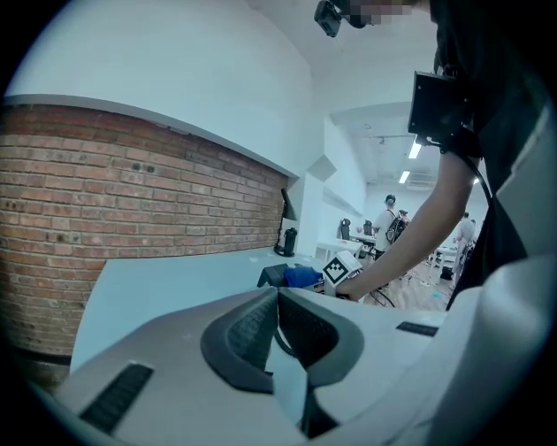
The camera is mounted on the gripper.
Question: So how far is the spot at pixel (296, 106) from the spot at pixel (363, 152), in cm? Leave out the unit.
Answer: 311.8

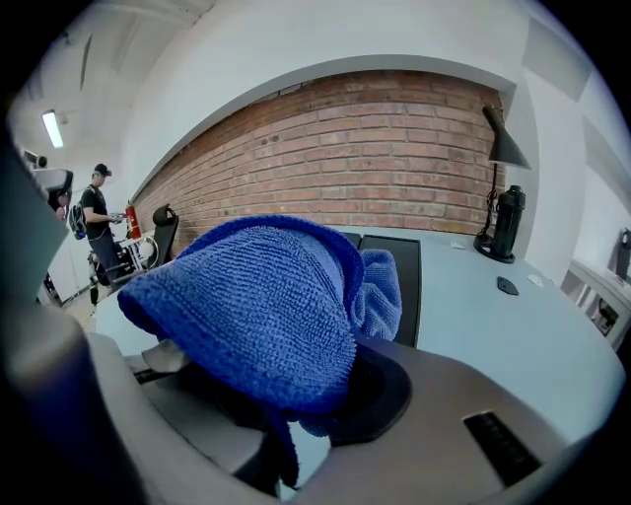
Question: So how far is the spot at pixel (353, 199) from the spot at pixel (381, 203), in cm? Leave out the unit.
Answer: 11.6

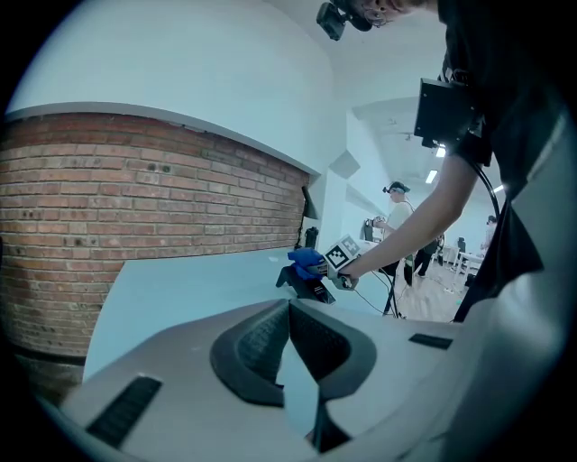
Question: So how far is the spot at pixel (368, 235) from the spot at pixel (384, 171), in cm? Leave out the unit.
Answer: 197.4

